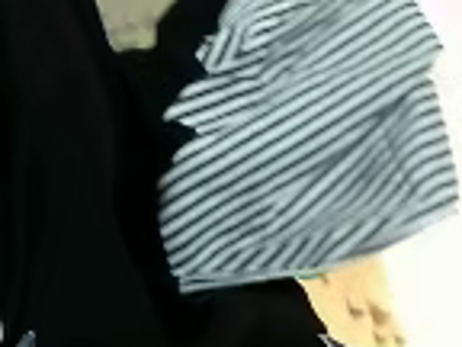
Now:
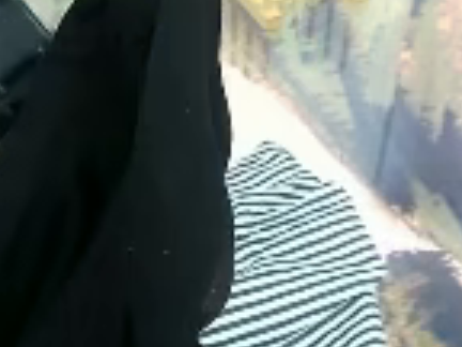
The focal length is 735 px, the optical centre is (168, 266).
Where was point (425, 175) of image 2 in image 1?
out of view
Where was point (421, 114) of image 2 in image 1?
out of view
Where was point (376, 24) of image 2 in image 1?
out of view
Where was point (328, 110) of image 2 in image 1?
out of view
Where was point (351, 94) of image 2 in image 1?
out of view
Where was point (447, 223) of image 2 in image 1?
out of view
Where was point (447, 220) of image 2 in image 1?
out of view
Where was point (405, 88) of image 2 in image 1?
out of view
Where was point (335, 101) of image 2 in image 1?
out of view
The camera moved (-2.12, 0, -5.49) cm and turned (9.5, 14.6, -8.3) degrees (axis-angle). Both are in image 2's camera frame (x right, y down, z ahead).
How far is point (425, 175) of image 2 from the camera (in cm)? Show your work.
In image 1: out of view, so can't triangulate
Estimated depth ~ 65.2 cm
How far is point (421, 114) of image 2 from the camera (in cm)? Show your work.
In image 1: out of view, so can't triangulate
Estimated depth ~ 69.9 cm
